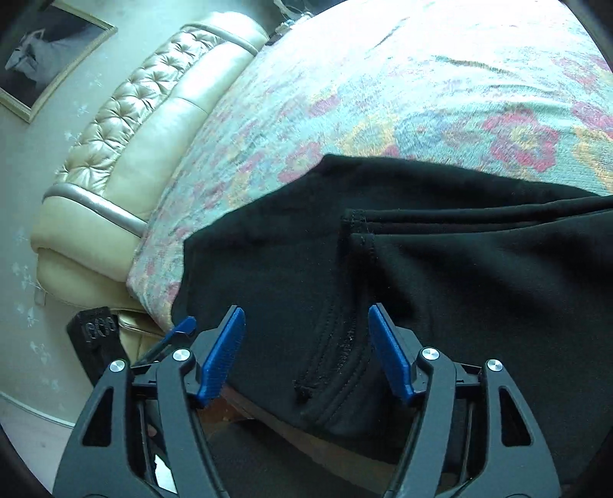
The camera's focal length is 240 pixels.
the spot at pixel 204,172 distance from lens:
59.1 cm
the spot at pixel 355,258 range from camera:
16.3 cm
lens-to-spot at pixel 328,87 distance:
34.6 cm
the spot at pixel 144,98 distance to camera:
75.7 cm
